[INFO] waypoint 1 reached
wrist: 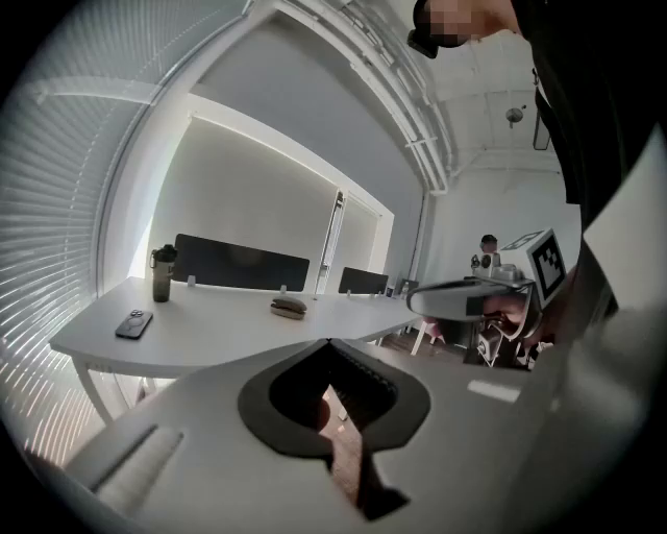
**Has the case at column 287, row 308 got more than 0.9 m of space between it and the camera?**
no

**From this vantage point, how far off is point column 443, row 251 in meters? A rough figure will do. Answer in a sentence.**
The camera's distance to point column 443, row 251 comes out to 2.8 m.

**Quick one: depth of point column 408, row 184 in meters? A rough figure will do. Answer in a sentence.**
The z-distance from the camera to point column 408, row 184 is 2.4 m.

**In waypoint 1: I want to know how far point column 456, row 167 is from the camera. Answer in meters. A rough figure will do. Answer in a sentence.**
The distance from the camera to point column 456, row 167 is 2.6 m.

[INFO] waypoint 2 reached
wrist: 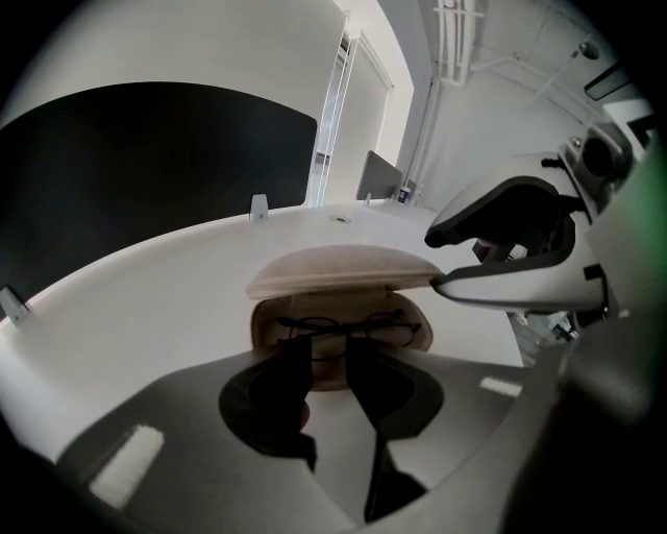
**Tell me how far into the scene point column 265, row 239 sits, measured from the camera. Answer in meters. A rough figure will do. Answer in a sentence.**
Point column 265, row 239 has a depth from the camera of 0.3 m.

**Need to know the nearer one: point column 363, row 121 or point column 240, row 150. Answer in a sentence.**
Between point column 363, row 121 and point column 240, row 150, the one closer to the camera is point column 240, row 150.

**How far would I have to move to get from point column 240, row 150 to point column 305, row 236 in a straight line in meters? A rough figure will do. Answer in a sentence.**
The distance from point column 240, row 150 to point column 305, row 236 is 0.2 m.

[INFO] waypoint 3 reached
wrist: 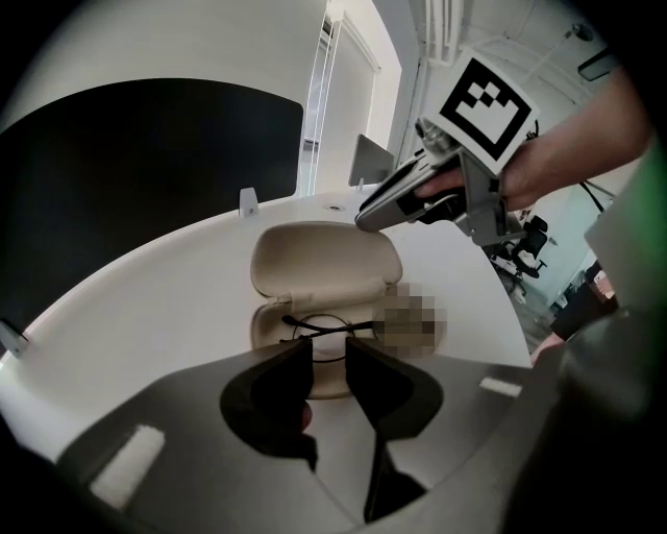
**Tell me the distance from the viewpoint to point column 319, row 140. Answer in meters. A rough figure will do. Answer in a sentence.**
In camera coordinates, point column 319, row 140 has a depth of 0.7 m.

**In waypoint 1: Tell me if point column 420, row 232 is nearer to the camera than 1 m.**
no

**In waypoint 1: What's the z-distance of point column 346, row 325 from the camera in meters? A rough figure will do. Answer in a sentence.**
The scene depth at point column 346, row 325 is 0.7 m.

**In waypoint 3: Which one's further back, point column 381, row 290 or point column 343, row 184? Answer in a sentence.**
Measured from the camera, the farther of point column 381, row 290 and point column 343, row 184 is point column 343, row 184.

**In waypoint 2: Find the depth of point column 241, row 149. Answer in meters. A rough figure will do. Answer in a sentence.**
Relative to the camera, point column 241, row 149 sits at a depth of 0.2 m.

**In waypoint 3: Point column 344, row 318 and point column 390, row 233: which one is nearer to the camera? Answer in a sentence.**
Of point column 344, row 318 and point column 390, row 233, the shallower in depth is point column 344, row 318.

